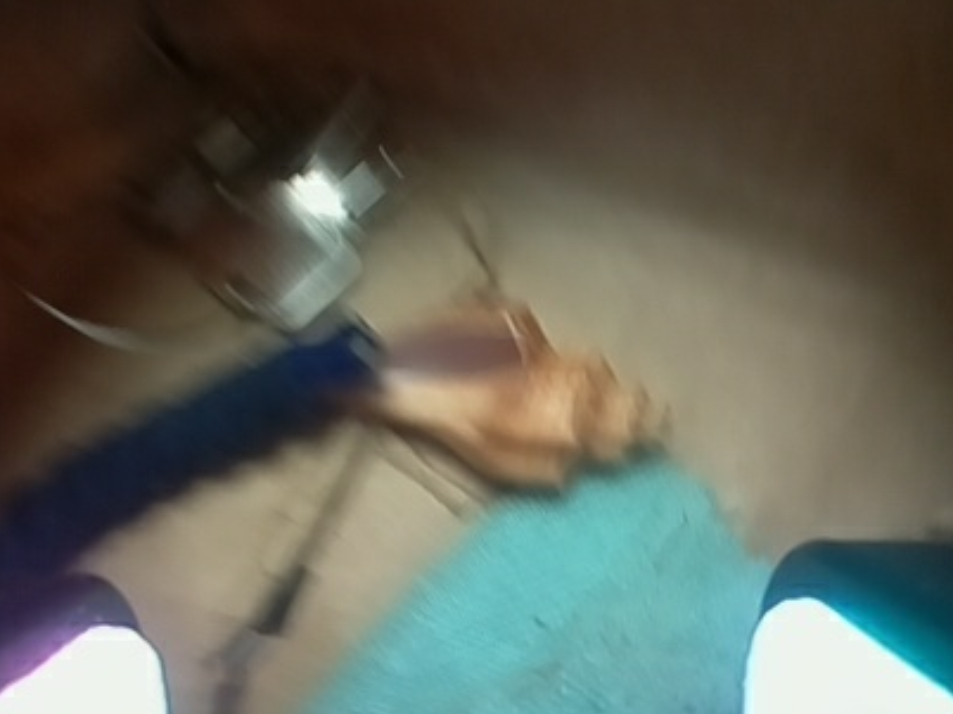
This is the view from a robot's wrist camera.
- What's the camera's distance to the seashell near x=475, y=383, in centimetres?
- 15.0 centimetres from the camera.
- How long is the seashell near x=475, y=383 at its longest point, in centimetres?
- Around 4.9 centimetres, longest side.
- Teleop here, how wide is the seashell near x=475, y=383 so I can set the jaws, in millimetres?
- The seashell near x=475, y=383: about 28 millimetres.
